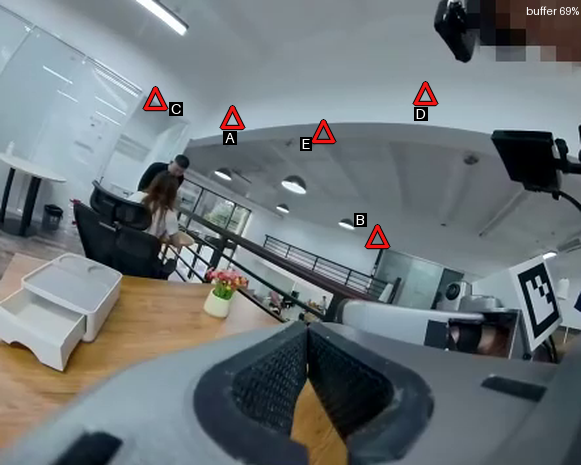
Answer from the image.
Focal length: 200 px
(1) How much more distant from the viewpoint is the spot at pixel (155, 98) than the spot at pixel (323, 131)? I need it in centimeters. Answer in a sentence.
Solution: The depth gap between the spot at pixel (323, 131) and the farther spot at pixel (155, 98) is 74 centimeters.
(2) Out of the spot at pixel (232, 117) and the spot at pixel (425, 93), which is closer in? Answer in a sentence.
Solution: Between the spot at pixel (232, 117) and the spot at pixel (425, 93), the lens is nearest to the spot at pixel (425, 93).
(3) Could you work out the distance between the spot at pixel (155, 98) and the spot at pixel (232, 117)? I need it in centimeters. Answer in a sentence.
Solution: The Euclidean distance from the spot at pixel (155, 98) to the spot at pixel (232, 117) measures 134 centimeters.
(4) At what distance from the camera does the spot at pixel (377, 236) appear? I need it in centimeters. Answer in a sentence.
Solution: The depth of the spot at pixel (377, 236) is 599 centimeters.
